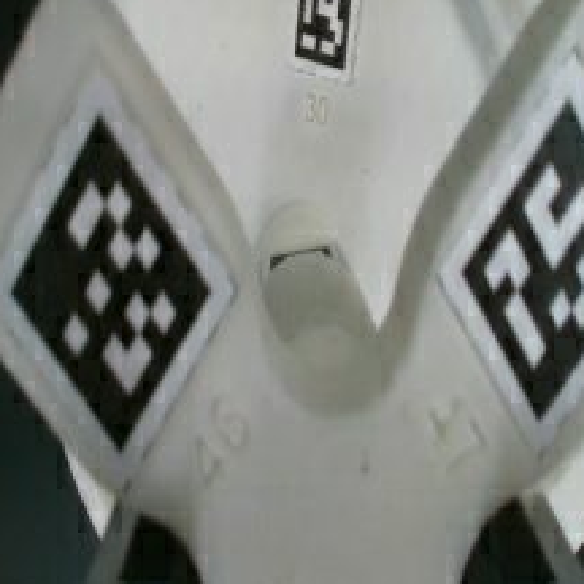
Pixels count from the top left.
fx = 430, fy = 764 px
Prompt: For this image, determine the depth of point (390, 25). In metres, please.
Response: Estimated at 0.167 m.

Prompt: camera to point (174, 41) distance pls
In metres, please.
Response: Close to 0.166 m.

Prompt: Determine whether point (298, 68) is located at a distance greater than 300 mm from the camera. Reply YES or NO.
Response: NO

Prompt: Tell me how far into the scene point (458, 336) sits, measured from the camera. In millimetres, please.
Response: The camera is 63 mm from point (458, 336).

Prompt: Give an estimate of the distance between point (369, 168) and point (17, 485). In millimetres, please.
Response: Roughly 176 mm in a straight line.

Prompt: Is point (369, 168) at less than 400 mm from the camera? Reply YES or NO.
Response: YES

